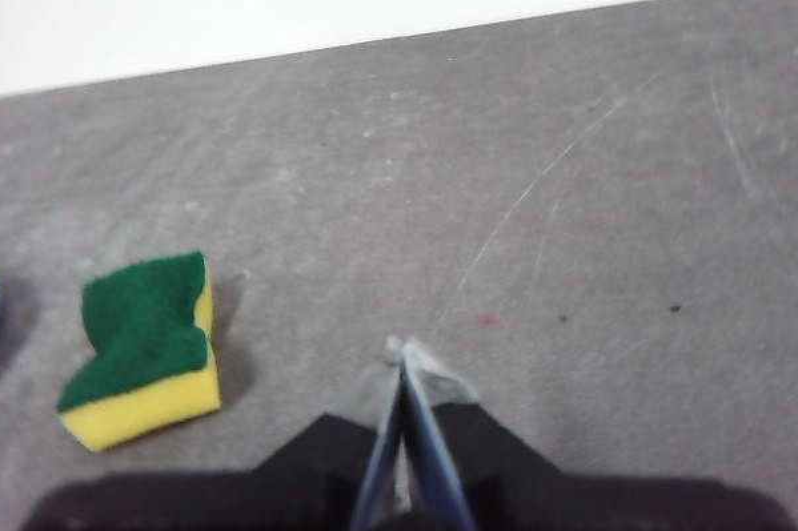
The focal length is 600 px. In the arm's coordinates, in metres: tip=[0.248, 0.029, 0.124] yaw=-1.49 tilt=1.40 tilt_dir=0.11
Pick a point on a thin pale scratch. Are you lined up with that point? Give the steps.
Thin pale scratch: pixel (749, 189)
Spot straight below the gripper: below the image
Error right in the image ≈ 0.194 m
Error up in the image ≈ 0.223 m
Image right, in the arm's axes = (cos(yaw), sin(yaw)) = (cos(-1.49), sin(-1.49)) = (0.081, -0.997)
Image up, in the arm's axes = (-sin(yaw), cos(yaw)) = (0.997, 0.081)
Move = error right × image right + error up × image up = 0.194 × (0.081, -0.997) + 0.223 × (0.997, 0.081) = (0.238, -0.175) m
New position = tip + move = (0.248, 0.029) + (0.238, -0.175) = (0.486, -0.146) m
Length of the move = √(0.238² + (-0.175)²) = 0.295 m
Lined up (within 0.02 m)? 0.295 ≥ 0.02, so no
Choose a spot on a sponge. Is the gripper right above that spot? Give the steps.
Sponge: pixel (151, 377)
Spot straight below the gripper: below the image
Error right in the image ≈ -0.125 m
Error up in the image ≈ 0.095 m
Image right, in the arm's axes = (cos(yaw), sin(yaw)) = (cos(-1.49), sin(-1.49)) = (0.081, -0.997)
Image up, in the arm's axes = (-sin(yaw), cos(yaw)) = (0.997, 0.081)
Move = error right × image right + error up × image up = -0.125 × (0.081, -0.997) + 0.095 × (0.997, 0.081) = (0.085, 0.132) m
New position = tip + move = (0.248, 0.029) + (0.085, 0.132) = (0.333, 0.161) m
Length of the move = √(0.085² + 0.132²) = 0.157 m
Lined up (within 0.02 m)? 0.157 ≥ 0.02, so no
